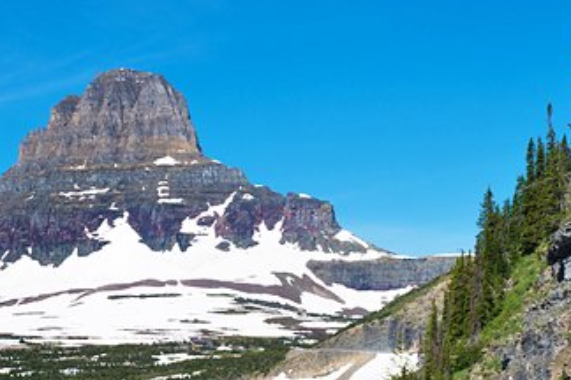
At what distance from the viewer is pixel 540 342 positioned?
190ft

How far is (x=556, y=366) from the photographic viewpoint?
182ft

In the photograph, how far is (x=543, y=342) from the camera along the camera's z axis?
189 ft

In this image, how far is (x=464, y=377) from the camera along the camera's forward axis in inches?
2739

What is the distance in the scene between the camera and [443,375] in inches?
3089

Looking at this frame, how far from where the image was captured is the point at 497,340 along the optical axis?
6549 cm

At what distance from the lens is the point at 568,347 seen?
185ft

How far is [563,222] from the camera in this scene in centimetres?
6294

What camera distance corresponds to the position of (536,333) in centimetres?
5870
